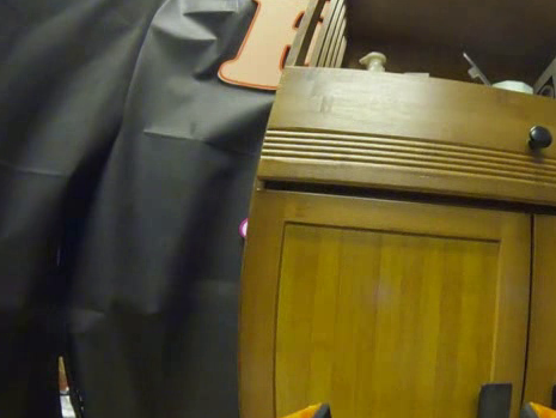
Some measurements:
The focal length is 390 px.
[request] Is the spot at column 292, row 134 more in the foreground than the spot at column 474, row 356? Write 1 for yes and 0 for no.
[reply] 0
[request] Is the spot at column 132, row 309 more in the foreground than the brown wooden shoe cabinet located at column 477, row 156? Write 1 for yes and 0 for no.
[reply] 0
[request] Is the spot at column 218, row 278 more in the foreground than the spot at column 500, row 329? Write 1 for yes and 0 for no.
[reply] 0
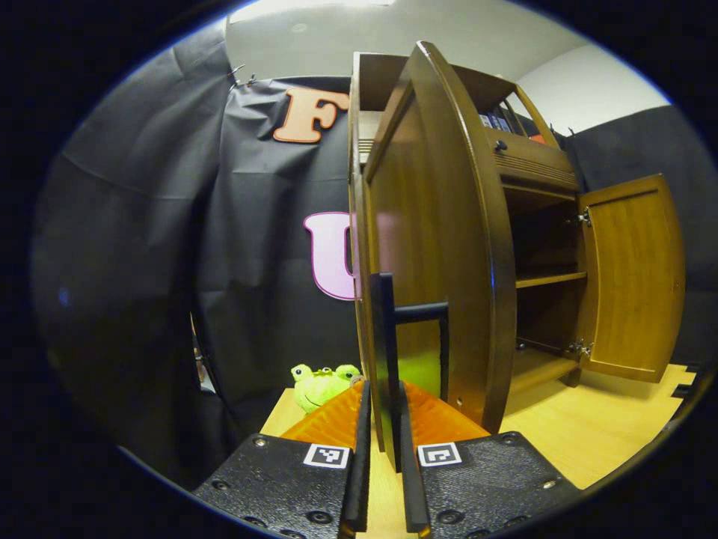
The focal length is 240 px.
[request] Is the green frog toy located at column 319, row 385 more in the foreground than the spot at column 206, row 358? Write 1 for yes and 0 for no.
[reply] 1
[request] Is the spot at column 518, row 218 more in the foreground than the spot at column 363, row 391? Write 1 for yes and 0 for no.
[reply] 0
[request] Is the spot at column 372, row 204 more in the foreground than the spot at column 407, row 414? Write 1 for yes and 0 for no.
[reply] 0
